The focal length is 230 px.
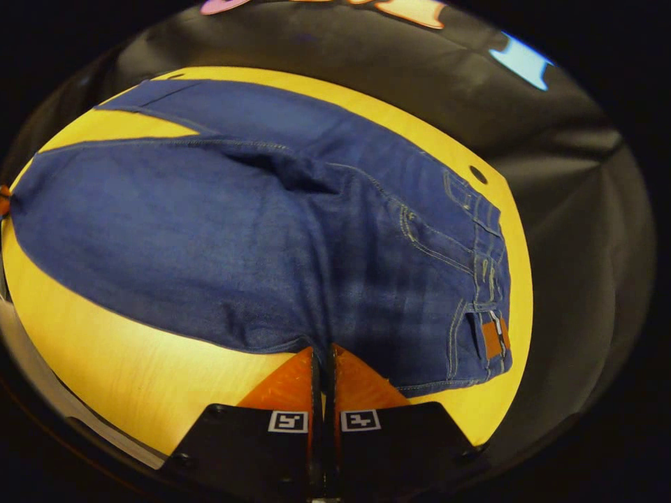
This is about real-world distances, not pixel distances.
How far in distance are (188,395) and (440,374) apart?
20.3cm

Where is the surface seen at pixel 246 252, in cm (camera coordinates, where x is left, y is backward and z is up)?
(6.4, -15.2, -0.1)

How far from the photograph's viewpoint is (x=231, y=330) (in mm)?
123

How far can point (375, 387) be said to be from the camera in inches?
3.28

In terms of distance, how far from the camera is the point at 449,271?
210 millimetres

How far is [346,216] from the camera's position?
0.191m

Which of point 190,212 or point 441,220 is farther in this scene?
point 441,220

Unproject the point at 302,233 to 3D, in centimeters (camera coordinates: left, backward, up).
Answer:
(2.5, -17.3, 1.6)

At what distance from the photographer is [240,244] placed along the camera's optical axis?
0.504 ft

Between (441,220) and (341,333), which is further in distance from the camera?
(441,220)

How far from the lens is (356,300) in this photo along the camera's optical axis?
164mm

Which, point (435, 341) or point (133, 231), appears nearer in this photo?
point (133, 231)

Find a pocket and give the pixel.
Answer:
(434, 234)

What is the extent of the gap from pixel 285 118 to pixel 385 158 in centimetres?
13.5

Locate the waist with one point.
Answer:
[490,279]

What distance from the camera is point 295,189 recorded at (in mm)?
189

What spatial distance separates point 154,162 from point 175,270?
0.431 feet

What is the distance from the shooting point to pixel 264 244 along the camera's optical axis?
0.522ft

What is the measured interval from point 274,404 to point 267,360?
64mm
